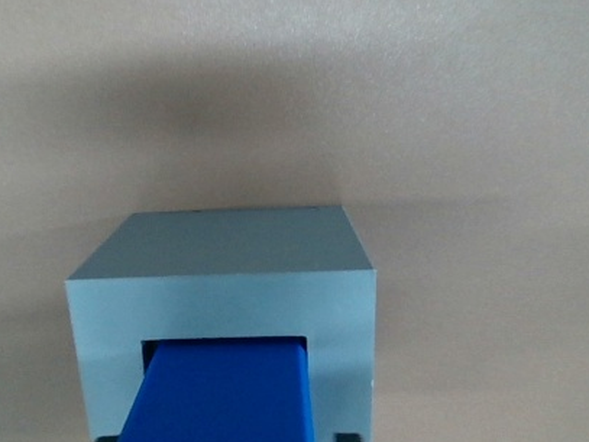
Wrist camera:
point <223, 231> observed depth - 8 inches.
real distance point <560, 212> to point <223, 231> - 6 inches.
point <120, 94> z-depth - 9 inches.
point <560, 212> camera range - 10 inches.
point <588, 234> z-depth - 10 inches.
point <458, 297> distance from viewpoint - 10 inches.
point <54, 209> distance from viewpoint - 9 inches.
